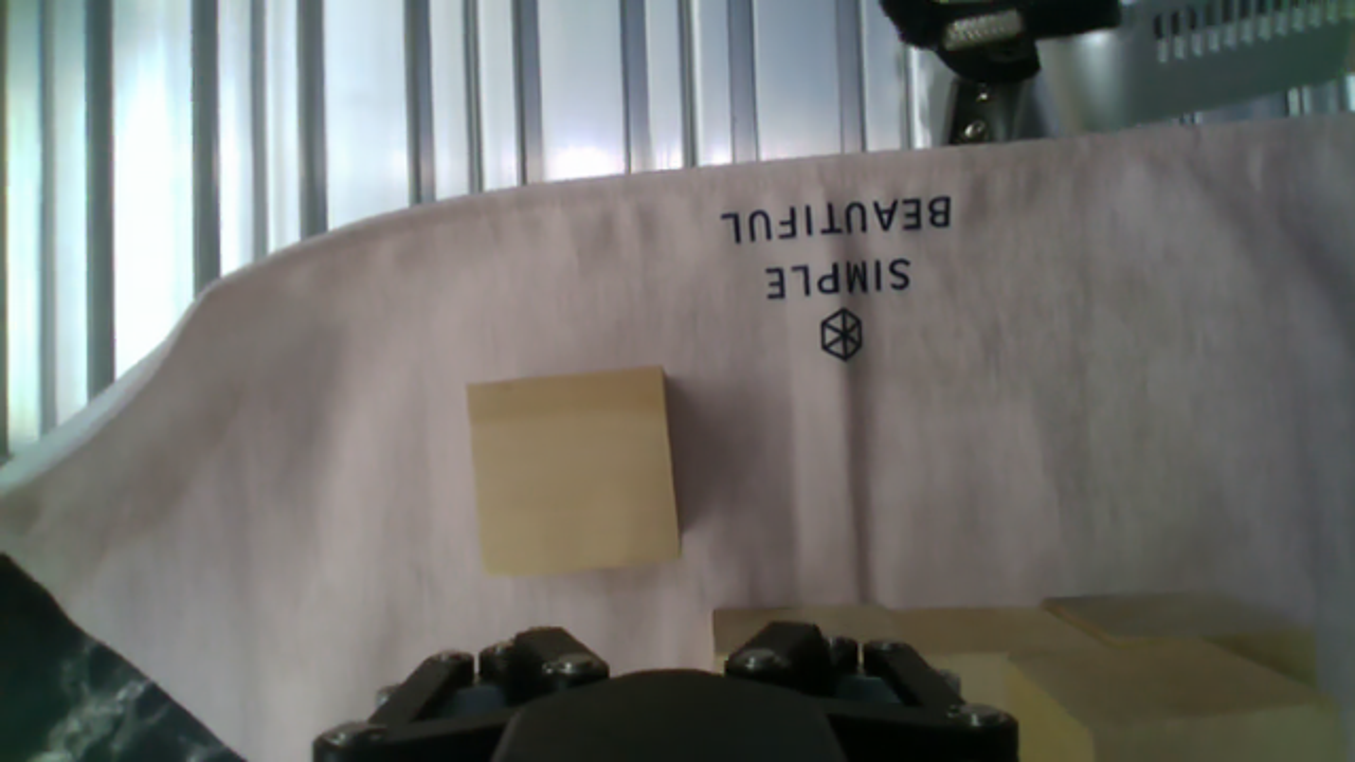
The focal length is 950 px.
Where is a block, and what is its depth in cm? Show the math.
Location: (576, 506)
Endpoints: (474, 482), (670, 464)
Size in the image = √((670 - 474)² + (482 - 464)²) = 197 px
True size ≈ 6.0 cm
Distance from the camera = focal length · true size / size in the image = 950 · 6.0 / 197 = 28.9 cm
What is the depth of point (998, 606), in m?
0.343
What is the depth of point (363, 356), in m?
0.345
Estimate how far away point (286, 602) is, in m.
0.344
